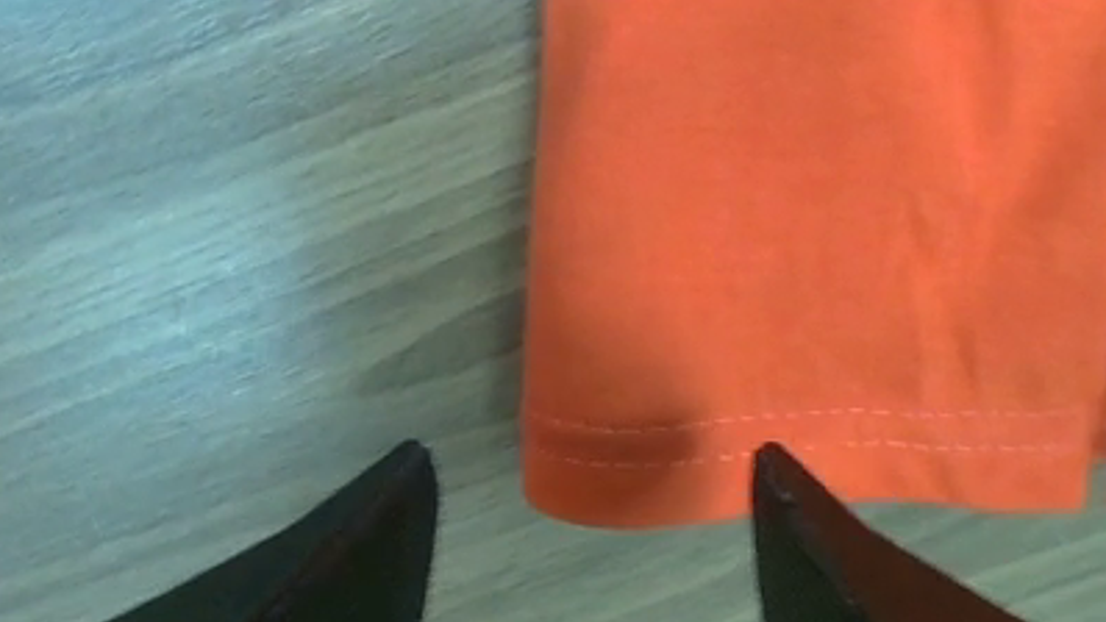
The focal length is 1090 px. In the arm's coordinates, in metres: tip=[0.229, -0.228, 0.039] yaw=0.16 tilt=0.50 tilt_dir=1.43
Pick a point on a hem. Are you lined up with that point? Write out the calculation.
Hem: pixel (821, 440)
Going straight down, the gripper lands at: (573, 417)
Offset right in the picture ≈ 0.040 m
Offset up in the picture ≈ -0.009 m
Picture right, in the arm's axes = (cos(yaw), sin(yaw)) = (cos(0.16), sin(0.16)) = (0.987, 0.159)
Picture up, in the arm's axes = (-sin(yaw), cos(yaw)) = (-0.159, 0.987)
Move = offset right · picture right + offset up · picture up = 0.040 · (0.987, 0.159) + (-0.009) · (-0.159, 0.987) = (0.041, -0.003) m
New position = tip + move = (0.229, -0.228) + (0.041, -0.003) = (0.270, -0.231) m
Distance to move = √(0.041² + (-0.003)²) = 0.041 m
Lined up (within 0.02 m)? 0.041 ≥ 0.02, so no
